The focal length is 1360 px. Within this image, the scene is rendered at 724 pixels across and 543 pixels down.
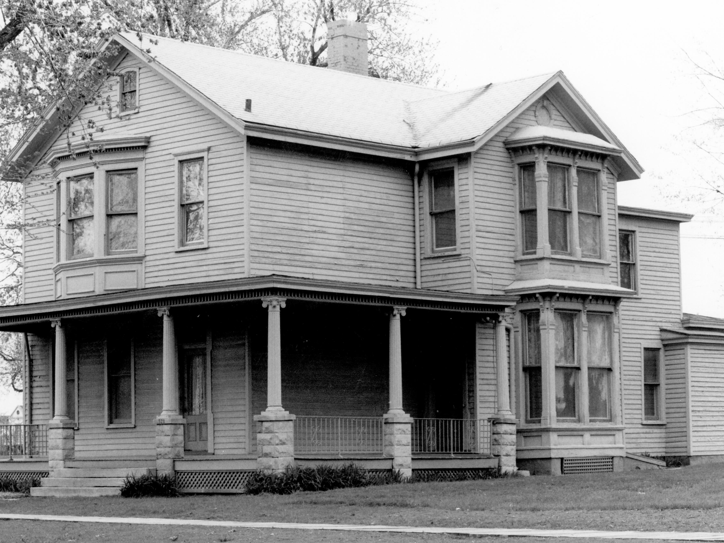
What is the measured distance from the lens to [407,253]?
28.8 m

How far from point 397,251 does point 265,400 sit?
451 centimetres

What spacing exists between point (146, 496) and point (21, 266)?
14.6m

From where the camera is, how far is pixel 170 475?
25.3 m

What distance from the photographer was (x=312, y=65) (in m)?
34.8

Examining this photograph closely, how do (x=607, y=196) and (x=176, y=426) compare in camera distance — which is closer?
(x=176, y=426)

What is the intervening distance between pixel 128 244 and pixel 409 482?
306 inches

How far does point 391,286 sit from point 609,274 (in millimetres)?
5823

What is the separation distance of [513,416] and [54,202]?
1088 cm

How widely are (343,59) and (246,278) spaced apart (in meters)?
10.7

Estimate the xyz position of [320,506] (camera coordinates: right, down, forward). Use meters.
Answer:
(-0.65, 3.68, 21.22)

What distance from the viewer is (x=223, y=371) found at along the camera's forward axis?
88.3 ft

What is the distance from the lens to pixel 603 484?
23484 mm

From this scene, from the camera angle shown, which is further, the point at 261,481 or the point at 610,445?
the point at 610,445

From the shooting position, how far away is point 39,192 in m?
30.2

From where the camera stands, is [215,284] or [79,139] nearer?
[215,284]

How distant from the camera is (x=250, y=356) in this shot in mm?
26439

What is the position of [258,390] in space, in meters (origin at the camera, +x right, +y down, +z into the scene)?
(-2.03, 2.33, 26.49)

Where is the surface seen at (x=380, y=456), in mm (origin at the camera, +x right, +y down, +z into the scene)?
(353, 3608, 26489)

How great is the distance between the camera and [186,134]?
27.3m

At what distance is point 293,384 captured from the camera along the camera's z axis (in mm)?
26976
